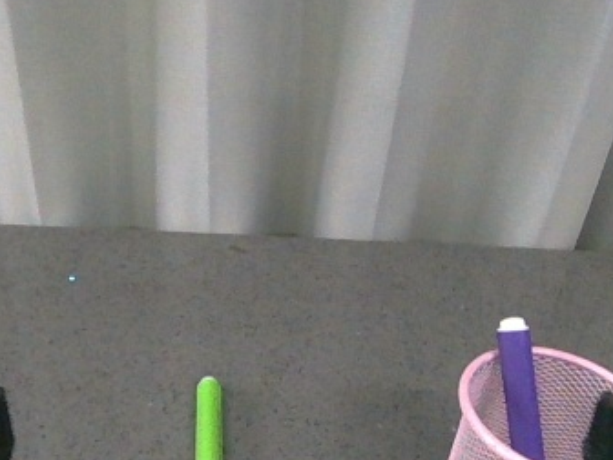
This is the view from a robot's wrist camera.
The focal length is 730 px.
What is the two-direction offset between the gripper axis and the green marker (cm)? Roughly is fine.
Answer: left by 2 cm and down by 23 cm
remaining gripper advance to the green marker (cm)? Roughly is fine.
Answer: ~25 cm
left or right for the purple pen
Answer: right
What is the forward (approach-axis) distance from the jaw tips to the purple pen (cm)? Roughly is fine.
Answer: ~21 cm
